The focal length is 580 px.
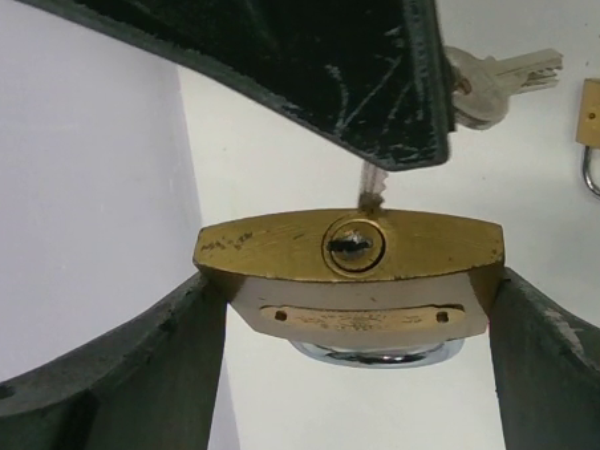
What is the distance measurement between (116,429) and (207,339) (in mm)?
43

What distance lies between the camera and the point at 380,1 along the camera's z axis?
3.14 inches

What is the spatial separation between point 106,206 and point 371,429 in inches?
15.10

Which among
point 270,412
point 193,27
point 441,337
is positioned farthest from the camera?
point 270,412

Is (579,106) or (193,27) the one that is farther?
(579,106)

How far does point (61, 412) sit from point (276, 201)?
0.49 meters

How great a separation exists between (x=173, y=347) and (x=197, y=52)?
5.0cm

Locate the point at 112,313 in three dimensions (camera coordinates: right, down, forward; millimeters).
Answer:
(-219, 104, 712)

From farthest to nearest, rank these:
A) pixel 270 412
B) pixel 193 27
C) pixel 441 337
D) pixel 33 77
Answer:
pixel 270 412 > pixel 33 77 > pixel 441 337 > pixel 193 27

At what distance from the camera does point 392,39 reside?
0.08 meters

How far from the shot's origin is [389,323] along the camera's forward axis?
0.13 metres

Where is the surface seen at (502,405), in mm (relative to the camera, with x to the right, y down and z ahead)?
(45, 40, 124)

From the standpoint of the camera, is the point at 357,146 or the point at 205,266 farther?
the point at 205,266

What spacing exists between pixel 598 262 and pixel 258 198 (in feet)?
1.19

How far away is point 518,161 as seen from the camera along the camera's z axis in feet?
1.02

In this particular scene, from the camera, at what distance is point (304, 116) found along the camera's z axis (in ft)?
0.31

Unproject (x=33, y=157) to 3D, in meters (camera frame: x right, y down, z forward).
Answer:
(-0.276, -0.072, 0.631)

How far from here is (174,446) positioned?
10.3cm

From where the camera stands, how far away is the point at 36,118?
0.62m

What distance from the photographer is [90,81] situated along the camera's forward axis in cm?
64.2

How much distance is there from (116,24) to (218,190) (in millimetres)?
581

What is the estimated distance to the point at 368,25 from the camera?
0.08 metres

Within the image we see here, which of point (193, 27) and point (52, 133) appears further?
point (52, 133)
